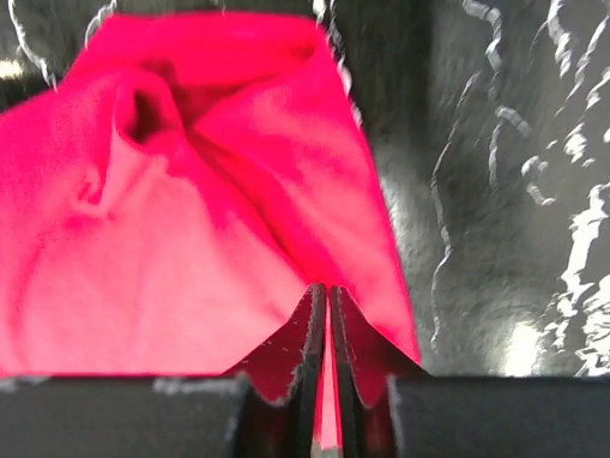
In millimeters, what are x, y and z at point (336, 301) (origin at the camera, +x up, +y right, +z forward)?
(-20, 9, 130)

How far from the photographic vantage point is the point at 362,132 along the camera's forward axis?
7.15 inches

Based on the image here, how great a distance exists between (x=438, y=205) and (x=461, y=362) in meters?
0.092

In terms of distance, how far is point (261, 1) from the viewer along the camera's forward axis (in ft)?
0.535

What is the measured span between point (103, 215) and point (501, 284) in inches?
6.73

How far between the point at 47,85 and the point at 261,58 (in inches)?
3.38

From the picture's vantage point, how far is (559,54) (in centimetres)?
16.1

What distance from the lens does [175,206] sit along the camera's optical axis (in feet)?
0.562

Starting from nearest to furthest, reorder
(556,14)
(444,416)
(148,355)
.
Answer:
(444,416)
(556,14)
(148,355)

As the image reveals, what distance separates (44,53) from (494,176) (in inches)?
7.01

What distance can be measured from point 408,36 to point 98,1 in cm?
10.9

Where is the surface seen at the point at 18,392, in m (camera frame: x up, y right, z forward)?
(-0.012, -0.021, 0.035)

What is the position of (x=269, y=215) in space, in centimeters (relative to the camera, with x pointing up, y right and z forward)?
(0.5, -1.3, 18.1)

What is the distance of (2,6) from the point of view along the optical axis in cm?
17.2

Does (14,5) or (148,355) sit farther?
(148,355)

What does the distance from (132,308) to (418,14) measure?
0.161 m

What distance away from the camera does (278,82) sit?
0.162m

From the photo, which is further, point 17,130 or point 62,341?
point 62,341

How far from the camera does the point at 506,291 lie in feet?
0.693

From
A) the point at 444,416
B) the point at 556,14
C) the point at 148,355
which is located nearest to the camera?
the point at 444,416

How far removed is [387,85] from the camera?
0.566 ft

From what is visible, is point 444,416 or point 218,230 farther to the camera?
point 218,230

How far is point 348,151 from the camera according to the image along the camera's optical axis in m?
0.171
